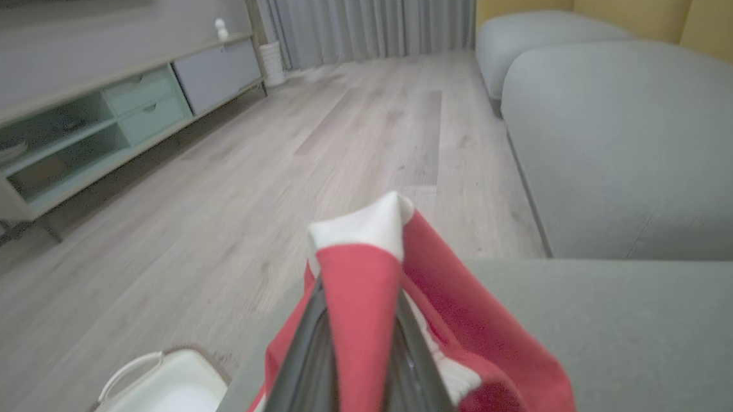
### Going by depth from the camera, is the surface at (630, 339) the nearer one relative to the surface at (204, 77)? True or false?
True.

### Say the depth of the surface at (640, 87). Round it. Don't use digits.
Twenty-nine inches.

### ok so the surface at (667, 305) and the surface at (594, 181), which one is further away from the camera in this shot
The surface at (594, 181).

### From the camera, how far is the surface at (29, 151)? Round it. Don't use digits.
Forty-eight inches.

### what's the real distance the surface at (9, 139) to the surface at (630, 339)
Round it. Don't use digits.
Eighty-one inches.

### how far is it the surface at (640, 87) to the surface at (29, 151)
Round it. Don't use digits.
Eighty-three inches.

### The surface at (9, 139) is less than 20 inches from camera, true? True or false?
False.

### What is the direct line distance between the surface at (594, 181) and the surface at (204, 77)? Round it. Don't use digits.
Eighty-four inches.

